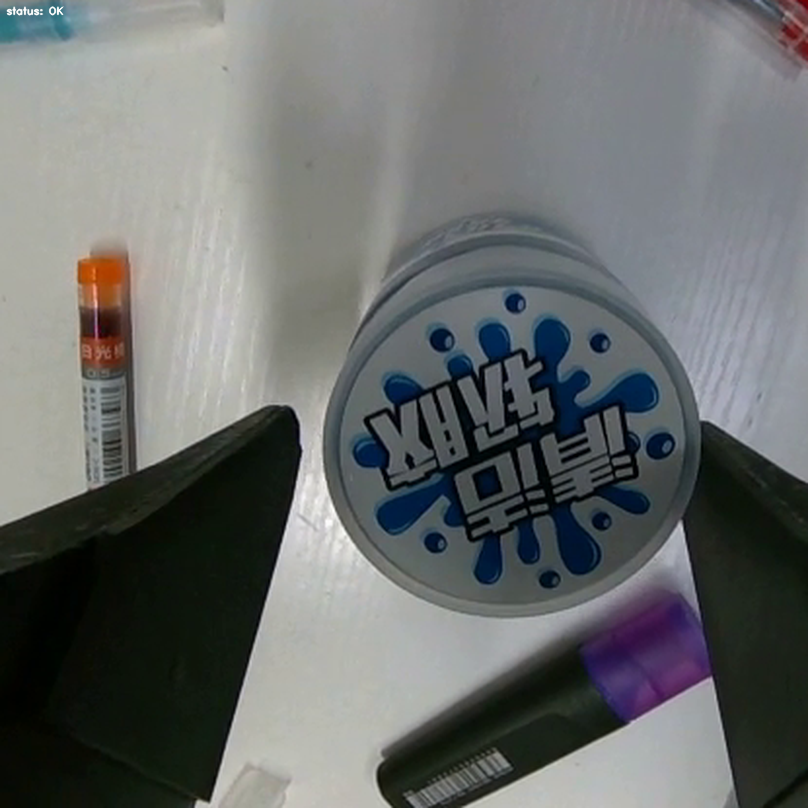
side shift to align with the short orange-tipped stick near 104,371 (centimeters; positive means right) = -9.3
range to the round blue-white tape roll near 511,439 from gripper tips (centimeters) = 2.6
